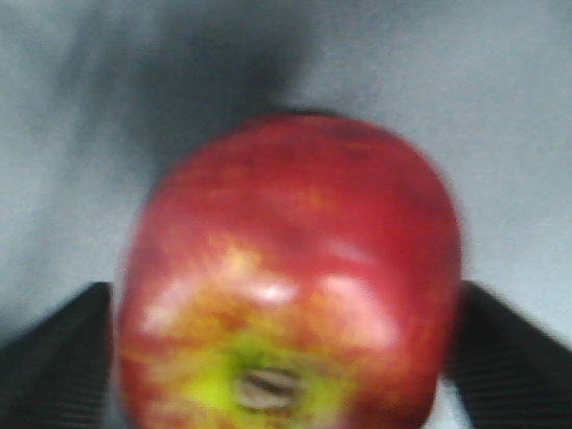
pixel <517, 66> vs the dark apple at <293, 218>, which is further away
pixel <517, 66>
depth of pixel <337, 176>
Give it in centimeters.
9.7
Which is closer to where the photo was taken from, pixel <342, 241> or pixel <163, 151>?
pixel <342, 241>
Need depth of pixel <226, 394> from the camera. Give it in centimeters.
9.9
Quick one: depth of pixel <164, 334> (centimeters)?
9.8
